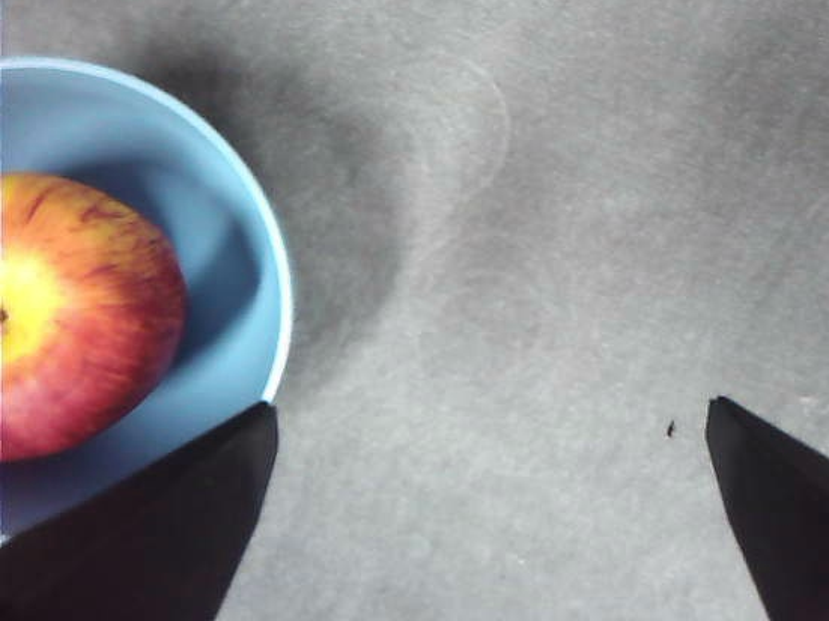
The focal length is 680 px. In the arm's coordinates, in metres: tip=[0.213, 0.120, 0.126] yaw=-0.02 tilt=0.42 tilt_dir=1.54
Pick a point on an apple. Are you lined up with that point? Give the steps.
Apple: pixel (92, 281)
Spot straight below the gripper: (491, 359)
Error right in the image ≈ -0.096 m
Error up in the image ≈ 0.024 m
Image right, in the arm's axes = (cos(yaw), sin(yaw)) = (cos(-0.02), sin(-0.02)) = (1.000, -0.020)
Image up, in the arm's axes = (-sin(yaw), cos(yaw)) = (0.020, 1.000)
Move = error right × image right + error up × image up = -0.096 × (1.000, -0.020) + 0.024 × (0.020, 1.000) = (-0.096, 0.026) m
Target = tip + move = (0.213, 0.120) + (-0.096, 0.026) = (0.117, 0.146) m
Length of the move = √((-0.096)² + 0.026²) = 0.099 m
Lined up (within 0.02 m)? 0.099 ≥ 0.02, so no
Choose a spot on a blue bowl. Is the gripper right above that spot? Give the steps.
Blue bowl: pixel (88, 124)
Spot straight below the gripper: (491, 359)
Error right in the image ≈ -0.118 m
Error up in the image ≈ 0.070 m
Image right, in the arm's axes = (cos(yaw), sin(yaw)) = (cos(-0.02), sin(-0.02)) = (1.000, -0.020)
Image up, in the arm's axes = (-sin(yaw), cos(yaw)) = (0.020, 1.000)
Move = error right × image right + error up × image up = -0.118 × (1.000, -0.020) + 0.070 × (0.020, 1.000) = (-0.117, 0.072) m
Target = tip + move = (0.213, 0.120) + (-0.117, 0.072) = (0.096, 0.192) m
Length of the move = √((-0.117)² + 0.072²) = 0.137 m
Lined up (within 0.02 m)? 0.137 ≥ 0.02, so no
